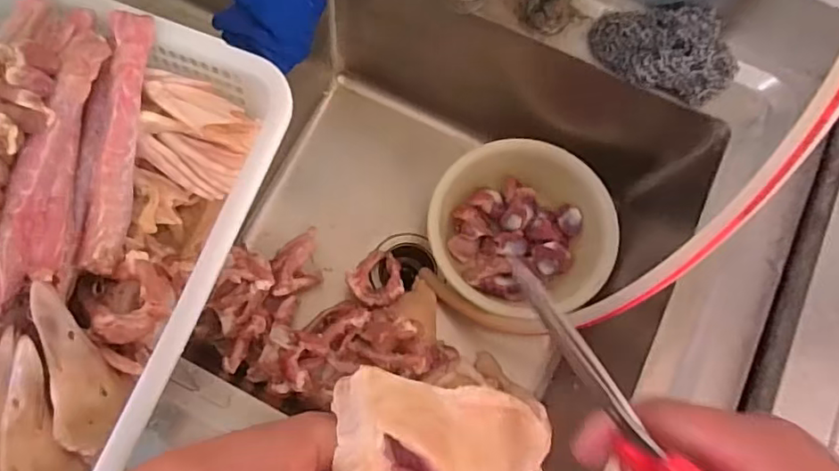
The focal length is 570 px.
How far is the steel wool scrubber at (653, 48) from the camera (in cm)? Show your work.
Edge pixels: (596, 19), (737, 72)
True size ≈ 16.5 cm
Apparent size = √((737 − 596)² + (72 − 19)²) = 151 px
Distance = focal length × true size / apparent size = 570 × 16.5 / 151 = 62.3 cm
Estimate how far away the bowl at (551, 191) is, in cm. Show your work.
Edge pixels: (523, 139), (523, 334)
True size ≈ 27.9 cm
Apparent size = 334 − 139 = 195 px
Distance = focal length × true size / apparent size = 570 × 27.9 / 195 = 81.6 cm
